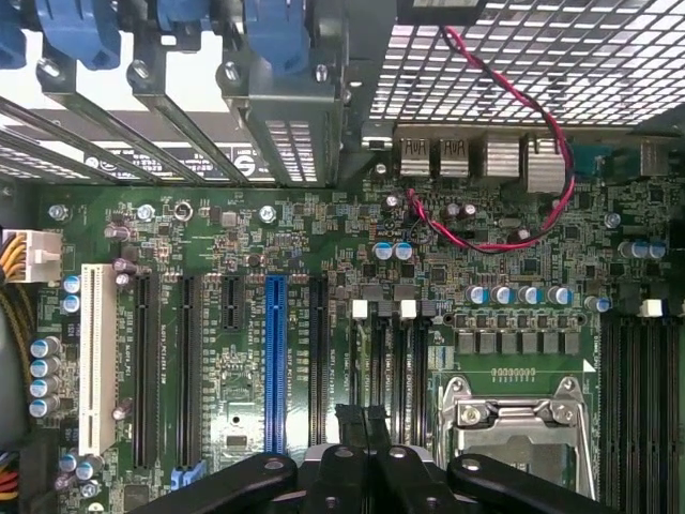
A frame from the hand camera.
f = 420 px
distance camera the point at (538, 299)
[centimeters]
Roughly 19.9 cm from the viewpoint.
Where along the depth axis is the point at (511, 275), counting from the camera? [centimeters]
Around 20.7 cm.
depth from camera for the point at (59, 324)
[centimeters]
It's 20.0 cm away.
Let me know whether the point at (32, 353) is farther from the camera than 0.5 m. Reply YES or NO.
NO
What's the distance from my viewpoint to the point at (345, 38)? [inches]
3.7 in or so.
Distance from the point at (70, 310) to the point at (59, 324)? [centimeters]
That's roughly 1.5 cm.
